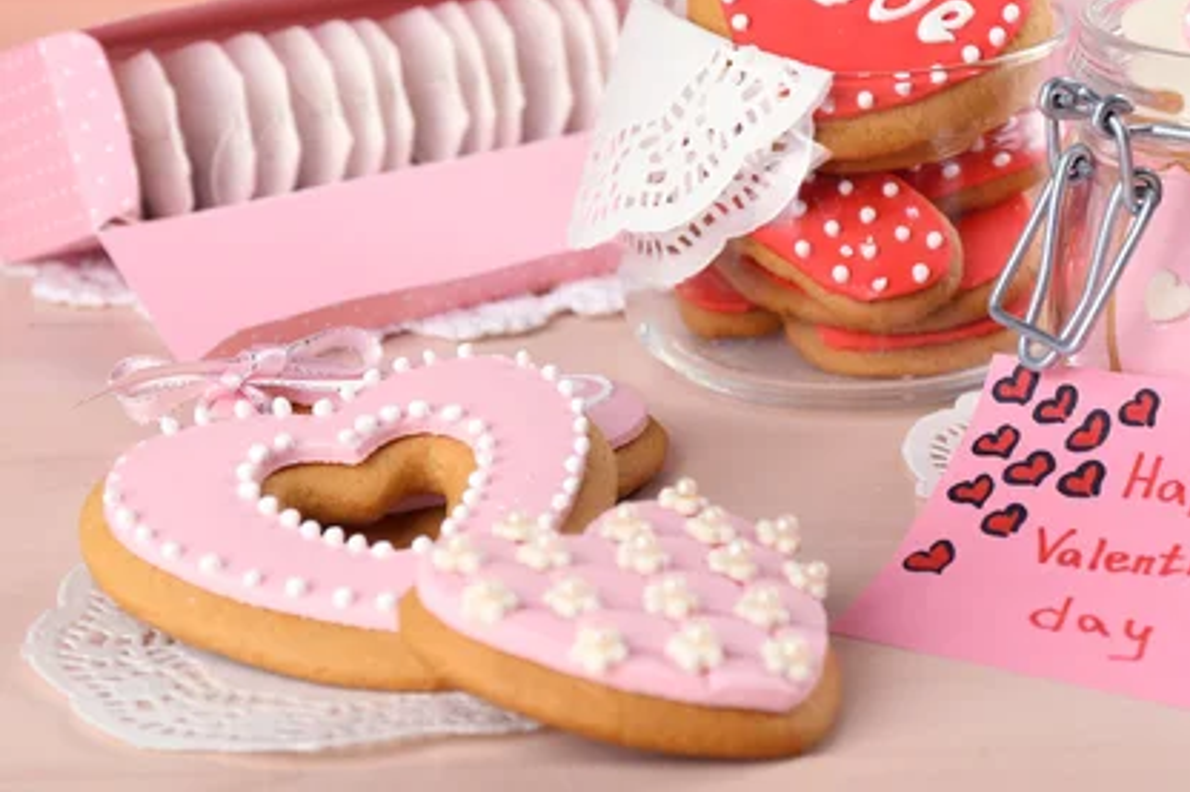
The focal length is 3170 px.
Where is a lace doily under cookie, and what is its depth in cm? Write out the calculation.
Position in the image: (224, 693)
Opposite edges: (24, 653), (533, 727)
Span in pixels = √((533 - 24)² + (727 - 653)²) = 514 px
Actual span ≈ 8.4 cm
Depth = focal length · actual span / span in pixels = 3170 · 8.4 / 514 = 51.8 cm
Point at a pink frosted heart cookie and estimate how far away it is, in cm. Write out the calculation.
Position in the image: (321, 501)
Opposite edges: (104, 587), (596, 427)
Span in pixels = √((596 - 104)² + (587 - 427)²) = 517 px
Actual span ≈ 8.9 cm
Depth = focal length · actual span / span in pixels = 3170 · 8.9 / 517 = 54.6 cm
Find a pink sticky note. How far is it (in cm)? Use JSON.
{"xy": [1122, 536], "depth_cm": 55.4}
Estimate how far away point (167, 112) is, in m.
0.739
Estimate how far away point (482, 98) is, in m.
0.790
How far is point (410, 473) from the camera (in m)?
0.570
